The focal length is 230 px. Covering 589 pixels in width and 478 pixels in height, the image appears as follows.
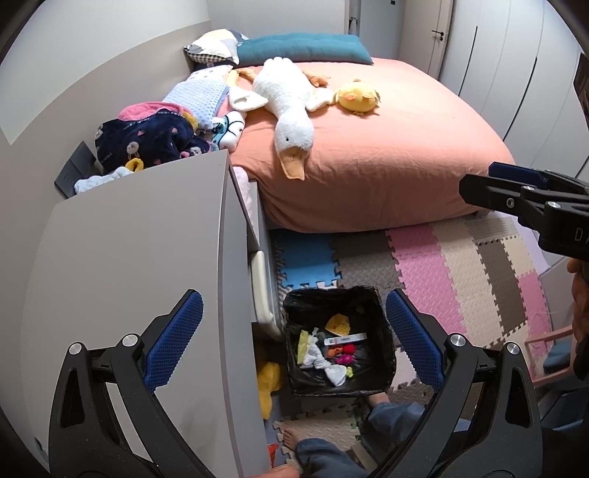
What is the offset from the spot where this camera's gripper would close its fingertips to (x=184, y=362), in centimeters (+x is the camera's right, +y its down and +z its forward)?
(-10.5, 8.7, 4.2)

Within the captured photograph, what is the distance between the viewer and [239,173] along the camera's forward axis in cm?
68.5

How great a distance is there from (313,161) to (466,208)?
3.131 feet

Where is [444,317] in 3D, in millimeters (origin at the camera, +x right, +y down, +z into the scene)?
(690, 386, 839)

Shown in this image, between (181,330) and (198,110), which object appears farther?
(198,110)

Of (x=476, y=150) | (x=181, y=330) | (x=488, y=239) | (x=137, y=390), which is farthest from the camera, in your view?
(x=488, y=239)

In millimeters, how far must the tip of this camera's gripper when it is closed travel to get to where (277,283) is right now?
857

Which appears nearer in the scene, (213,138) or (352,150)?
(213,138)

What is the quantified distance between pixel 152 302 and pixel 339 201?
0.764 meters

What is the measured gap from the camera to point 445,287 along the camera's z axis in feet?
3.005

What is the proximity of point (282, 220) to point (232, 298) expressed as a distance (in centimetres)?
66.2

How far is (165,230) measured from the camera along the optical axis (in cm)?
25.4

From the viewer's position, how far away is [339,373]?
722 mm

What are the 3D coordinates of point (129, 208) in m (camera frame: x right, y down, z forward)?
(-0.254, -0.040, 0.278)

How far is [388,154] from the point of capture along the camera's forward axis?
2.532 ft

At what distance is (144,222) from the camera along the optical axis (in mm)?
263

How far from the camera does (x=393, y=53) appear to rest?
99.62 inches

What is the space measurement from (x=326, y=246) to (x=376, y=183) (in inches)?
15.62

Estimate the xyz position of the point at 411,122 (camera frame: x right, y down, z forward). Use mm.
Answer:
(548, -529, 880)

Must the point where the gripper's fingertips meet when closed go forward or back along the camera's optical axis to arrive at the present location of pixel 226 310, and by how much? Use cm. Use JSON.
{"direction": "forward", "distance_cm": 9.9}

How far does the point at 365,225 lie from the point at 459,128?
78.0 centimetres

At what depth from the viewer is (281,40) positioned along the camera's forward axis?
1305mm

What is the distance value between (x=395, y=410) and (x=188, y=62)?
222.4 cm

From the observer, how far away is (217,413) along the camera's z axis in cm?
14.7

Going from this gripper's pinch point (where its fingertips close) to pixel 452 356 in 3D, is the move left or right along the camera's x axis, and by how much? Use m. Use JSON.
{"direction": "right", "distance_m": 0.057}

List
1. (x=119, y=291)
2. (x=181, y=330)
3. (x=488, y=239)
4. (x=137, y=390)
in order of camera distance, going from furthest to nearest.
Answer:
(x=488, y=239)
(x=119, y=291)
(x=181, y=330)
(x=137, y=390)
